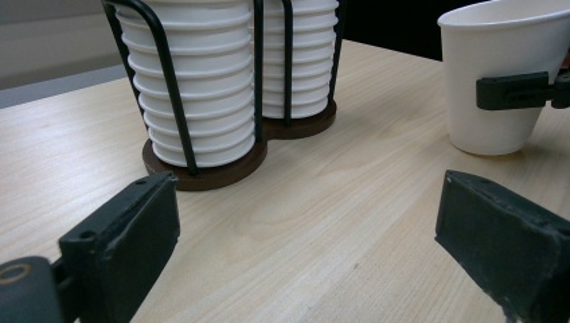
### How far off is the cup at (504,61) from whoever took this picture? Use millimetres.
About 205 millimetres.

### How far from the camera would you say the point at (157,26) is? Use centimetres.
About 16 centimetres.

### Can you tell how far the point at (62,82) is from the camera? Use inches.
About 54 inches.

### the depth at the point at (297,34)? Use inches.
About 9 inches.

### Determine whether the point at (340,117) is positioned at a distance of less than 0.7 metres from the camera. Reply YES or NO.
YES.

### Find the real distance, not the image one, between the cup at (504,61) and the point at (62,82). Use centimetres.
About 169 centimetres.

